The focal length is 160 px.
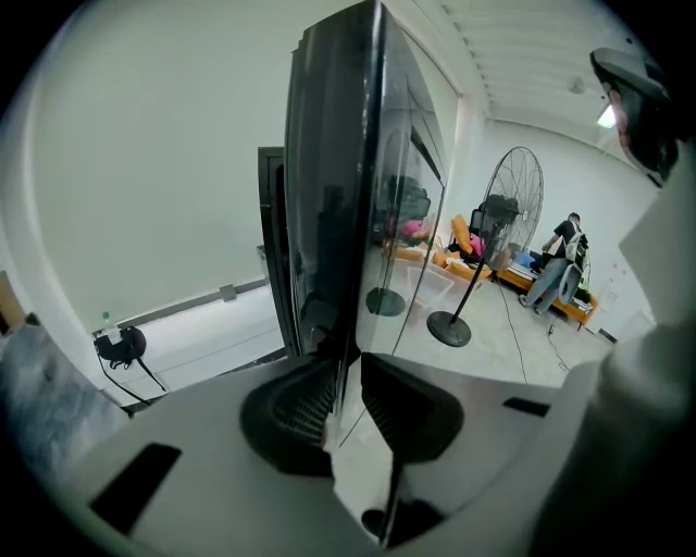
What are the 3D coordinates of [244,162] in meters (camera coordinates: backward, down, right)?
(-0.556, -0.491, -0.449)

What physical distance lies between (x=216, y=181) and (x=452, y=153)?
2517 mm

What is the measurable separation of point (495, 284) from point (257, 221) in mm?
3033

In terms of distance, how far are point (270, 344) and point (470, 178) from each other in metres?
2.938

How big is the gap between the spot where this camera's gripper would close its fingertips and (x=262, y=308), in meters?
0.853

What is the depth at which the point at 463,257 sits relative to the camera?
179.9 cm

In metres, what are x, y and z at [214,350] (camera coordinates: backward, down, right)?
(-0.625, 0.368, -0.647)

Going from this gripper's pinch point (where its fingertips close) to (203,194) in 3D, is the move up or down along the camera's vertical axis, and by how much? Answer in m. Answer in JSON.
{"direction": "up", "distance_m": 0.393}

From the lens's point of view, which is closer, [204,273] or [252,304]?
[204,273]

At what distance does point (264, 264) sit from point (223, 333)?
39.5 centimetres

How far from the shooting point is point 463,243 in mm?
1787

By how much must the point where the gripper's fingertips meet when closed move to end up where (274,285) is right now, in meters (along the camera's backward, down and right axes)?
(-0.222, -0.032, -0.164)

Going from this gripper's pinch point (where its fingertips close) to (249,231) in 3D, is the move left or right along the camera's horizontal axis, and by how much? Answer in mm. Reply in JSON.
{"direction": "left", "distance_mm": 501}

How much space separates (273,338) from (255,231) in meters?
0.590

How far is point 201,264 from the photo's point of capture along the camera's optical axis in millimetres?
633

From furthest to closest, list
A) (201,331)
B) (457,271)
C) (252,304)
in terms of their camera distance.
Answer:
(457,271)
(252,304)
(201,331)

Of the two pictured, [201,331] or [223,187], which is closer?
[223,187]

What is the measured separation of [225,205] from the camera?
1.961 feet

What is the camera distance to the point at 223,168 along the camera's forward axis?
51.2 cm

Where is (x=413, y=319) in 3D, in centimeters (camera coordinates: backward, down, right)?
(-128.7, 36.8, 55.2)

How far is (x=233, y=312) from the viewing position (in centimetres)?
75.6

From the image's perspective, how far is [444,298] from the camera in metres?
1.569

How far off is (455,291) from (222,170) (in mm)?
2101

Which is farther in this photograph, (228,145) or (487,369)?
(487,369)

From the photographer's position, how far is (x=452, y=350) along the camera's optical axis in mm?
1048

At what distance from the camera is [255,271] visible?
0.863 meters

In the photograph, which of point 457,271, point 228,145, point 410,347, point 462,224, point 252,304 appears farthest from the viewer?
point 462,224
